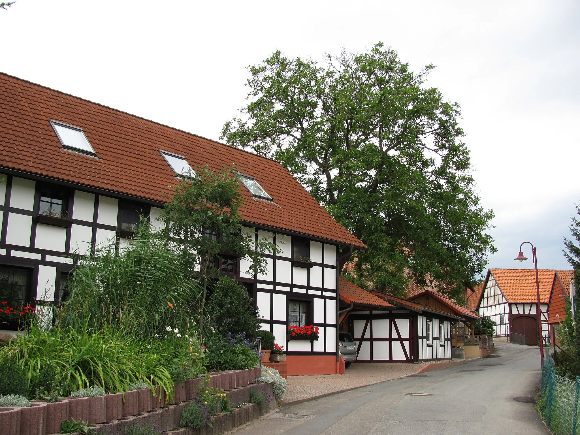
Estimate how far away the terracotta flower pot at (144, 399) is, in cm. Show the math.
Endpoints: (144, 388), (145, 411)
True size ≈ 28.9 cm
Apparent size = √((145 - 144)² + (411 - 388)²) = 23 px
Focal length ≈ 570 px
Depth = focal length · true size / apparent size = 570 · 28.9 / 23 = 716.2 cm
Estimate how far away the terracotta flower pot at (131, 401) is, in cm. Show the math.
Endpoints: (130, 391), (130, 416)
True size ≈ 30.3 cm
Apparent size = 416 - 391 = 25 px
Depth = focal length · true size / apparent size = 570 · 30.3 / 25 = 690.8 cm
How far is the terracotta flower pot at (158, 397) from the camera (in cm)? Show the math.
Endpoints: (158, 386), (158, 408)
True size ≈ 29.2 cm
Apparent size = 408 - 386 = 22 px
Depth = focal length · true size / apparent size = 570 · 29.2 / 22 = 756.5 cm
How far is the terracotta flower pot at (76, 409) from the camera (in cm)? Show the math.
Endpoints: (64, 398), (88, 398)
True size ≈ 25.9 cm
Apparent size = 88 - 64 = 24 px
Depth = focal length · true size / apparent size = 570 · 25.9 / 24 = 615.1 cm
